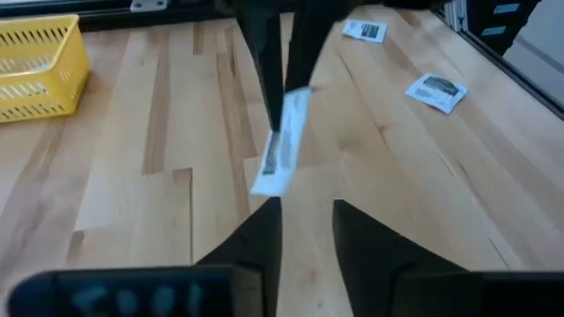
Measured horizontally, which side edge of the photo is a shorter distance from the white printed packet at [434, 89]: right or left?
Right.
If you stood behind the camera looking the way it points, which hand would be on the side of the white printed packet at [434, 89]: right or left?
Right.
